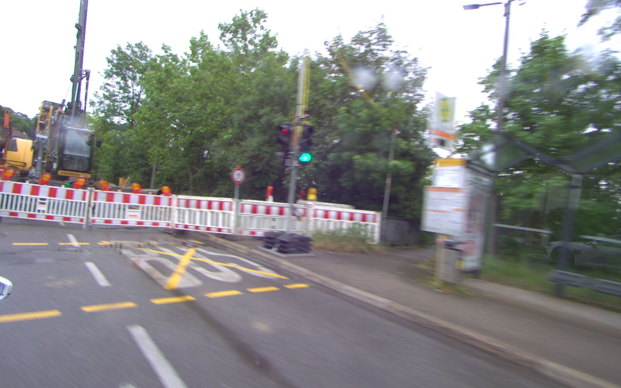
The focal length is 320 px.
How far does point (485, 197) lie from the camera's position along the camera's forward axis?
6.93m

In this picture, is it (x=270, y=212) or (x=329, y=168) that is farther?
(x=329, y=168)

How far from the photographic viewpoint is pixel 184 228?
9489 mm

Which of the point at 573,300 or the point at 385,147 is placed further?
the point at 385,147

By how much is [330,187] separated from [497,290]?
23.2 ft

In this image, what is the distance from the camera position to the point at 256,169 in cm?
1562

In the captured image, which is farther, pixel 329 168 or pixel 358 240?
pixel 329 168

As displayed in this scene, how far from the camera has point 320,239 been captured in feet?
29.3

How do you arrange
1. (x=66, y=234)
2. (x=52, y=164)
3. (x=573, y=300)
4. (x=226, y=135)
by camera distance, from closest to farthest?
(x=573, y=300), (x=66, y=234), (x=52, y=164), (x=226, y=135)

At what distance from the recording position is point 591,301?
19.4 ft

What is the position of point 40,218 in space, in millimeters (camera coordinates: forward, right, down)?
(8483, -7218, 410)

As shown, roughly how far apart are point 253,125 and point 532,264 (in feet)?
38.2

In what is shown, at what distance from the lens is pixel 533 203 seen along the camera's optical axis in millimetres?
8008

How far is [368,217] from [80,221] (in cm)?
816

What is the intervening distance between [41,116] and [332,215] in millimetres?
9279

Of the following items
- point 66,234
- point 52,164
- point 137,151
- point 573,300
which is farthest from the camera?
point 137,151

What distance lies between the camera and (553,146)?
827cm

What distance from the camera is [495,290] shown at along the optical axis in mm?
6177

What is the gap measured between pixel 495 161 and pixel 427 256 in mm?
3739

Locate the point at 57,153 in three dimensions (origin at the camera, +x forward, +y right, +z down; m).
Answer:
(12.54, -10.02, -1.86)

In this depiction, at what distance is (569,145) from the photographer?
27.7ft

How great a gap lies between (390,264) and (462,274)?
7.57 ft

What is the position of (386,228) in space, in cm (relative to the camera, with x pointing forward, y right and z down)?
(1100, 255, 85)
